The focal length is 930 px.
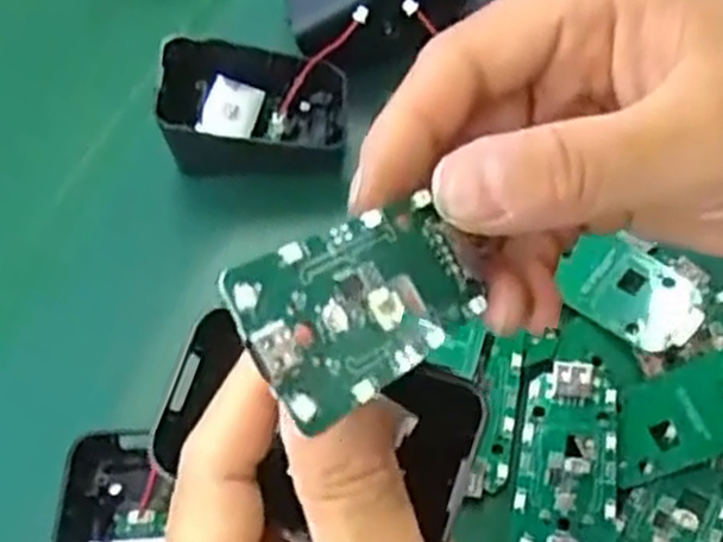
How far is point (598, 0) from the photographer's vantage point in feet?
0.633

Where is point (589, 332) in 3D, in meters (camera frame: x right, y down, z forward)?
(0.078, 0.021, 0.316)

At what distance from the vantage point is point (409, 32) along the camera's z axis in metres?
0.360

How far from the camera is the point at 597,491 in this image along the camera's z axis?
29.2 cm

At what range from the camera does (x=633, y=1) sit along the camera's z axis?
191 millimetres

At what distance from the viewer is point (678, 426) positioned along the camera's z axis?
11.81 inches

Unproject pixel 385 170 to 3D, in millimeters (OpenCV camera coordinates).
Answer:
(5, -20, 188)

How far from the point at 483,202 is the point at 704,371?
0.514 feet

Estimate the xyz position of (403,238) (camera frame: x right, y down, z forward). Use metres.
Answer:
(0.009, -0.007, 0.187)

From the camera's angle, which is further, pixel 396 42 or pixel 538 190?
pixel 396 42

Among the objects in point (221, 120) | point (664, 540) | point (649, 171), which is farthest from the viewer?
point (221, 120)

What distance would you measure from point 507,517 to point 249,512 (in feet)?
0.432

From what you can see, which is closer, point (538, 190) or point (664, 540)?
point (538, 190)

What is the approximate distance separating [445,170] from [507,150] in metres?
0.013

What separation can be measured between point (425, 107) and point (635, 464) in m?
0.162

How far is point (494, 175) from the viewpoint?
0.186m

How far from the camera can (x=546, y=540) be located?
0.288 meters

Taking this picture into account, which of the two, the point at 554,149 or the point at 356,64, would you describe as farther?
the point at 356,64

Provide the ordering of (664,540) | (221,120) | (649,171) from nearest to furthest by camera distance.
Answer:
(649,171) → (664,540) → (221,120)

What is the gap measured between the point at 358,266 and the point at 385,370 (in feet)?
0.067

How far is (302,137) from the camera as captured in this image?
0.351 metres

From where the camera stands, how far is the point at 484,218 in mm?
186
